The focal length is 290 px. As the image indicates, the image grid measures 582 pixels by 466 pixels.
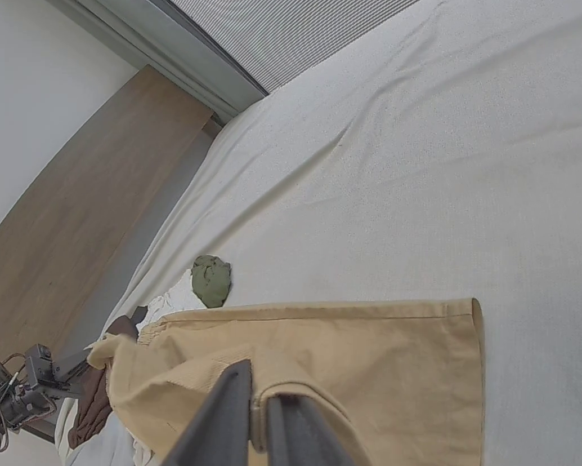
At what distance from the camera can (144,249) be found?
100.1cm

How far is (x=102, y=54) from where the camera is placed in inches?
40.50

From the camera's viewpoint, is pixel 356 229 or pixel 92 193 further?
pixel 92 193

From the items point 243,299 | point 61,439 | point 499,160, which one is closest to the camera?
point 499,160

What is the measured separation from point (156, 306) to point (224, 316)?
25.5 centimetres

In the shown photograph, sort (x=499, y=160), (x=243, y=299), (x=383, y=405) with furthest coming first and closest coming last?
(x=243, y=299) > (x=499, y=160) > (x=383, y=405)

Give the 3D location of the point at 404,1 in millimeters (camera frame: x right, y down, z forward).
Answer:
(386, -724, 750)

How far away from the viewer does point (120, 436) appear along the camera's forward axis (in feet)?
1.302

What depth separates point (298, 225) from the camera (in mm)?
445

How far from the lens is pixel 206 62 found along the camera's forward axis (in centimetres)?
103.8

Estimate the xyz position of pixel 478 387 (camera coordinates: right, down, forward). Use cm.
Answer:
(13.1, 10.7, 17.4)

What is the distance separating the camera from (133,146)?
1.021 metres

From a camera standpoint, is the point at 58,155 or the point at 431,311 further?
the point at 58,155

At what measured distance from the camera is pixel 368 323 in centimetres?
26.2

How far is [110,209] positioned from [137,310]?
0.485 m

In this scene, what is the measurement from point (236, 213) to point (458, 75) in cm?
48.1

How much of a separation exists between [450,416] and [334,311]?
14.3 centimetres

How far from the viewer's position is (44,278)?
75.5 cm

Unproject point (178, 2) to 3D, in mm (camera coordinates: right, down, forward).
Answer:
(-446, -956, 946)

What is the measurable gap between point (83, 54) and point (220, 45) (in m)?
0.636

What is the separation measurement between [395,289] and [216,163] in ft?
2.855

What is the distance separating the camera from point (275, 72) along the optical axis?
1125 millimetres

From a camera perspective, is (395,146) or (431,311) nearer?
(431,311)
